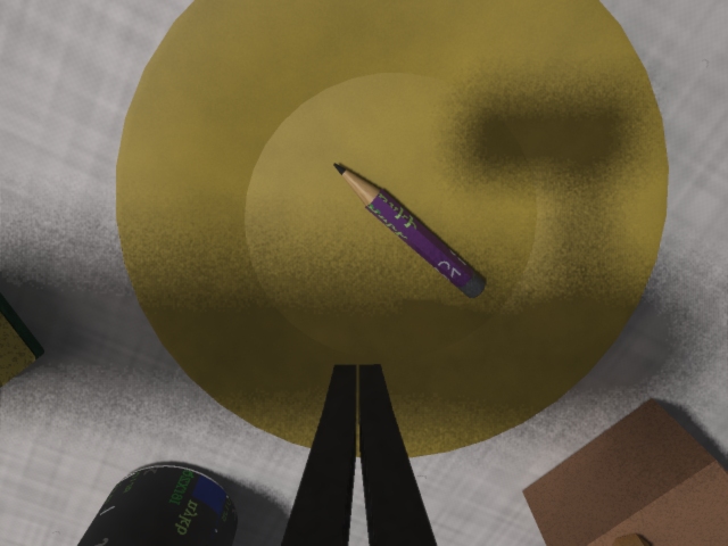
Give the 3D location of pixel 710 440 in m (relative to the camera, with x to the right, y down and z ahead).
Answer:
(0.196, 0.095, 0.259)

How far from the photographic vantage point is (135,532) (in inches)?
8.32

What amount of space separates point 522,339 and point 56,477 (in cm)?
26.6

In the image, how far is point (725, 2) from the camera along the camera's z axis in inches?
7.30

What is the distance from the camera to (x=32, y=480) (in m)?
0.26

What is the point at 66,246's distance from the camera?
8.39 inches

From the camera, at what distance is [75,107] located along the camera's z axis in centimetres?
19.3

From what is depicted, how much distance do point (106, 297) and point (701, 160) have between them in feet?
0.93

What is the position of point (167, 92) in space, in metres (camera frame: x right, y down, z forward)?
(-0.076, -0.070, 0.176)

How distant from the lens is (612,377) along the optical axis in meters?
0.24

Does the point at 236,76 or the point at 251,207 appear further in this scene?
the point at 251,207

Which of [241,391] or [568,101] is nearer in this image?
[568,101]

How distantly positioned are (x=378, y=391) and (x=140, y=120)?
0.14 meters

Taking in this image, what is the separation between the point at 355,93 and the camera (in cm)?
19.0

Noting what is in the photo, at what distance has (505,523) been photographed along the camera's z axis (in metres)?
0.28

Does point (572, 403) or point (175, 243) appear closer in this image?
point (175, 243)

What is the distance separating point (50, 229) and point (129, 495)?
0.452 ft
